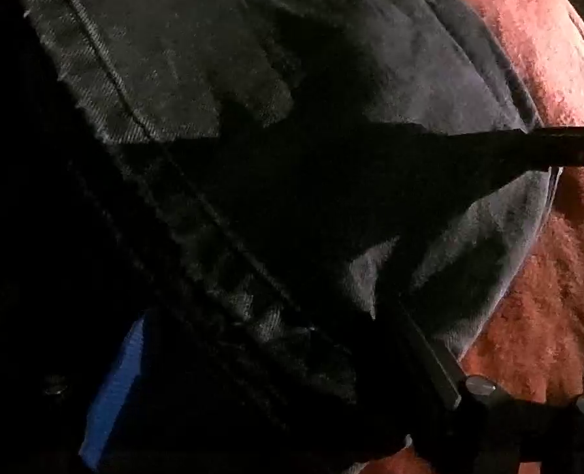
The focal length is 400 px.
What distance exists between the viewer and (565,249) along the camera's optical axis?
21.2 centimetres

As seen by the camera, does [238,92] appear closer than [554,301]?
Yes

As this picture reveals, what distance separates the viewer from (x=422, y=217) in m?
0.148

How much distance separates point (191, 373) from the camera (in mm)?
116

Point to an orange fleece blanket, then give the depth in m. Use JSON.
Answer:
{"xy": [563, 279], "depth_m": 0.205}

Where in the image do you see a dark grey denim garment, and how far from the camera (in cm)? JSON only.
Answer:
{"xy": [270, 70], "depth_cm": 13.9}

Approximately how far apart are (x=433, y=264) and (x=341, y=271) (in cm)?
4.5

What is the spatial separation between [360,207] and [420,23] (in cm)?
12.8

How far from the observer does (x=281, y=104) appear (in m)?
0.137

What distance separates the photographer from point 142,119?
0.107 m

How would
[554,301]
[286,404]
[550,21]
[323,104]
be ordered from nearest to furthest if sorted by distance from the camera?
[286,404]
[323,104]
[554,301]
[550,21]

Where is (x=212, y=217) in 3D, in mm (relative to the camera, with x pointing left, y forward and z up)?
(22, 112, 5)

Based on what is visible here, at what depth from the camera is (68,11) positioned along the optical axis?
0.314 feet

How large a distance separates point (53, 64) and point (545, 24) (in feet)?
1.390

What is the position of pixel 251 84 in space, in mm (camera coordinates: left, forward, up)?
(14, 133, 53)

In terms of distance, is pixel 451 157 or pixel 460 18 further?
pixel 460 18

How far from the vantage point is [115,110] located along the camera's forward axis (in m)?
0.102

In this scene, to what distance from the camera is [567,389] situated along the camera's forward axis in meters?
0.186

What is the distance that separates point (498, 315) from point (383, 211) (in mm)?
92
